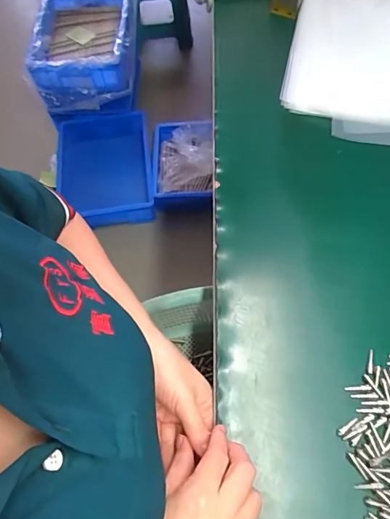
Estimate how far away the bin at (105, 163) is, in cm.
133.6
